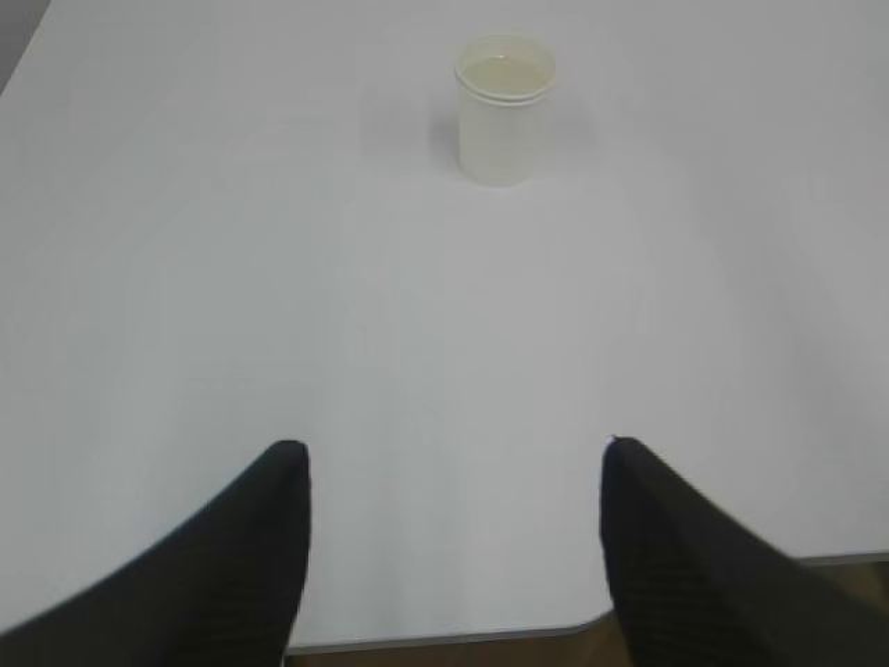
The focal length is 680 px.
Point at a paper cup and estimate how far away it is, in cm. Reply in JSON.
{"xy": [504, 70], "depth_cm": 49.7}
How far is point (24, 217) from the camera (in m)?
0.465
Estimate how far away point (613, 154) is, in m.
0.537
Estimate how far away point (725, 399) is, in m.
0.403
